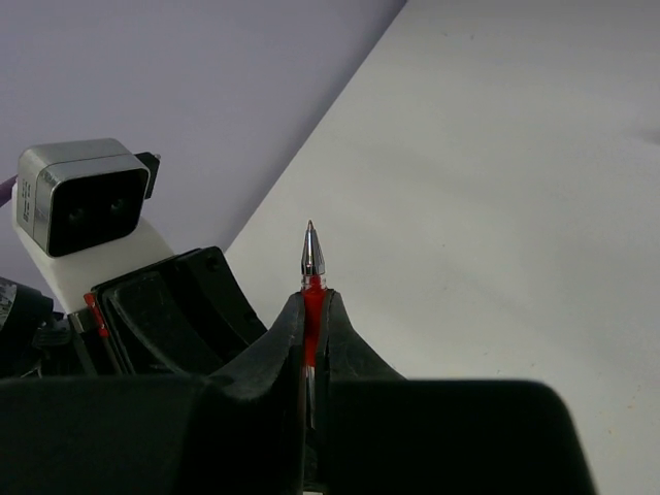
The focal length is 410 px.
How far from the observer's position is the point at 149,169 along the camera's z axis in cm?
17.9

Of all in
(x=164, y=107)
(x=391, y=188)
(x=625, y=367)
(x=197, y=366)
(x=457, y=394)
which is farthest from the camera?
(x=164, y=107)

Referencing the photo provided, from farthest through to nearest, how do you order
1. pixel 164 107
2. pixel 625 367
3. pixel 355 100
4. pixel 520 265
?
pixel 355 100 → pixel 164 107 → pixel 520 265 → pixel 625 367

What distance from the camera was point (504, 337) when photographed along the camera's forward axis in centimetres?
33.9

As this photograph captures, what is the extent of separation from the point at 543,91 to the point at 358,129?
0.808 feet

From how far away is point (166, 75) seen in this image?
0.54 m

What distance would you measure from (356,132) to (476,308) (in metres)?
0.32

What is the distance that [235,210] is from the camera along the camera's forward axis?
67.2 cm

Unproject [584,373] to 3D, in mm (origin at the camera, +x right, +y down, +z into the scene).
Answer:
(183, 90, 293)

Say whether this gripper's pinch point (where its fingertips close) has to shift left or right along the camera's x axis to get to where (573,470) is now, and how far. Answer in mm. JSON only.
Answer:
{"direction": "right", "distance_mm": 22}

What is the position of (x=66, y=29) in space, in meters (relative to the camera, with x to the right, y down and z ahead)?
(-0.306, -0.255, 0.465)

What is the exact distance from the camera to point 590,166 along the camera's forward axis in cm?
35.4

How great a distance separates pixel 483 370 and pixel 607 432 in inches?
3.66

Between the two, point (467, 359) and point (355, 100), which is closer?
point (467, 359)

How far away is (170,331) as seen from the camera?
16.6cm

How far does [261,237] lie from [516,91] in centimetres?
38.7

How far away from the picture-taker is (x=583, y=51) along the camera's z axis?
406 mm

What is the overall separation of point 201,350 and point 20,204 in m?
0.09

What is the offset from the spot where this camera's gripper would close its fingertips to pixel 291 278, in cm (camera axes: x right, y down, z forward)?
(-4.8, 1.8, 38.8)

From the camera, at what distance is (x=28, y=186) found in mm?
153

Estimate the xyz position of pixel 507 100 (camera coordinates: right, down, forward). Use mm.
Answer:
(191, -163, 440)

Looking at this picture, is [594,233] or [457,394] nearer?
[457,394]

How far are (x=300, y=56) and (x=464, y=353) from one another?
1.617 ft

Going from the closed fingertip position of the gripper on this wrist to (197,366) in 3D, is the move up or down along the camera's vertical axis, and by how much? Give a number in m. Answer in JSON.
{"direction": "down", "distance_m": 0.028}

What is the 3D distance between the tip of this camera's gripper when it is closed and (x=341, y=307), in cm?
2.2

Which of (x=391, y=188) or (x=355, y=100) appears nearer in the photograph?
(x=391, y=188)

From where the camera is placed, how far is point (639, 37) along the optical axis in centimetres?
37.5
